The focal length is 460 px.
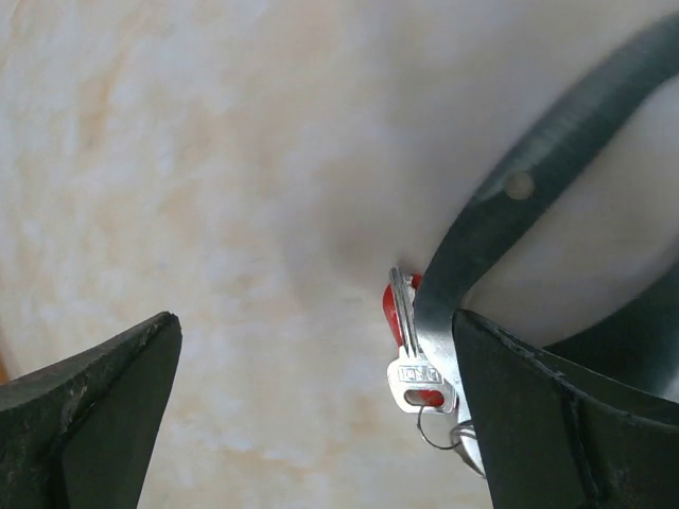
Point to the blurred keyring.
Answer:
[559,145]

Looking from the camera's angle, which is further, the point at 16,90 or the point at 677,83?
the point at 16,90

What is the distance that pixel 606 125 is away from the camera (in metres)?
0.121

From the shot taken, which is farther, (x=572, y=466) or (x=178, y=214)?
(x=178, y=214)

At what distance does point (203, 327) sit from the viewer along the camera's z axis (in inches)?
8.77

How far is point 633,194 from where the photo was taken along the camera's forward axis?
121 millimetres

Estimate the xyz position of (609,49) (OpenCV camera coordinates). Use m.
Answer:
(0.069, -0.053, 0.118)

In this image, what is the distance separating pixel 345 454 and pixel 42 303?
246mm

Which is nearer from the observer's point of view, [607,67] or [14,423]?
[14,423]

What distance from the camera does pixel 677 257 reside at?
0.387 feet

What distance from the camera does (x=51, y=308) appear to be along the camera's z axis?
304 mm

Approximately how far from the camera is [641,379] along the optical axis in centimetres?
12.6

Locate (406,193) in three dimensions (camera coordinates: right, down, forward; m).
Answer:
(0.022, -0.020, 0.154)

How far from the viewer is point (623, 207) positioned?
0.402 feet

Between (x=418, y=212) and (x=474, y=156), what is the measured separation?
25 millimetres

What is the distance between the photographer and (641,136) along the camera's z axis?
11.8cm

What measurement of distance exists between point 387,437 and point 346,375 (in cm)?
2.8

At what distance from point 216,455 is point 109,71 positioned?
0.668 ft
